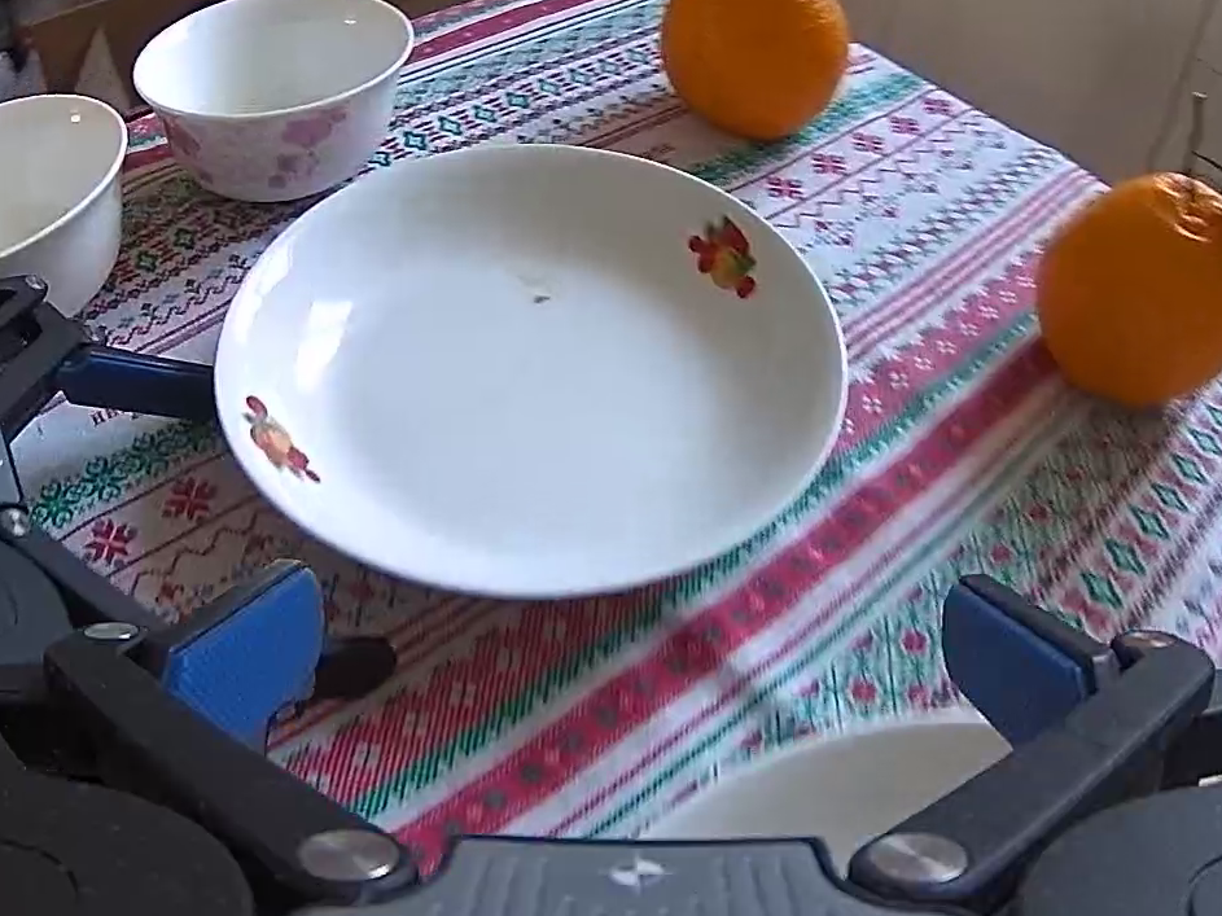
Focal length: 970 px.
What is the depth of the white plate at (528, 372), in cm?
28.0
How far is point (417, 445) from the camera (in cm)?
28.5
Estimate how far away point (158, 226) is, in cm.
35.2
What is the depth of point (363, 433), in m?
0.285
